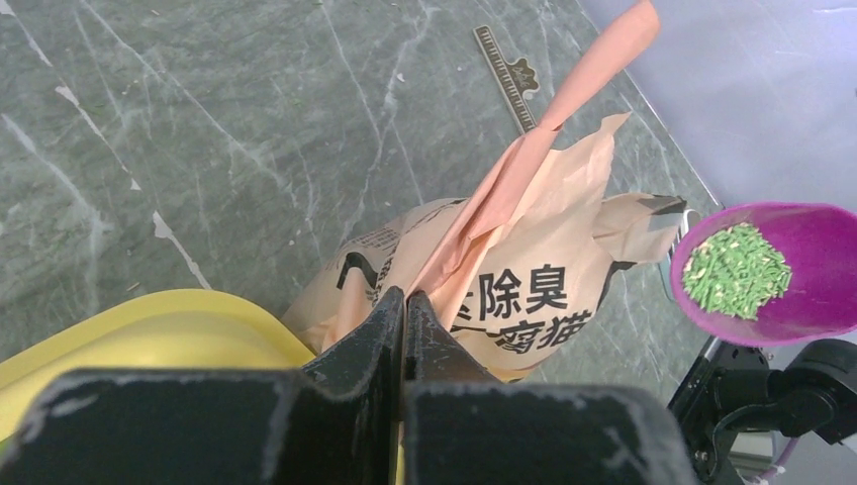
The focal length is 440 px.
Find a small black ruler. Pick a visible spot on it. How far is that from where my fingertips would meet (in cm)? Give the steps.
Where the fingertips would meet: pixel (409, 296), depth ~ 14.9 cm
Small black ruler: pixel (502, 63), depth ~ 50.0 cm
Forward = object depth - fingertip depth = 50.0 - 14.9 = 35.1 cm
Right of the fingertips ~ 9.3 cm
Down from the fingertips ~ -22.7 cm
Straight-line distance = sqrt(forward**2 + right**2 + down**2) = sqrt(35.1**2 + 9.3**2 + (-22.7)**2) = 42.8 cm
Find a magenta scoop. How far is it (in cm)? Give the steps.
Location: (820, 263)
Edge pixels: (763, 203), (763, 347)
Apparent size = 347 - 203 = 144 px
Real size ~ 6.2 cm
Depth = focal length * real size / apparent size = 440 * 6.2 / 144 = 18.9 cm
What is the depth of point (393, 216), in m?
0.397
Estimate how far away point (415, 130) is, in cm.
43.3
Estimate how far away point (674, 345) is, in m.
0.503
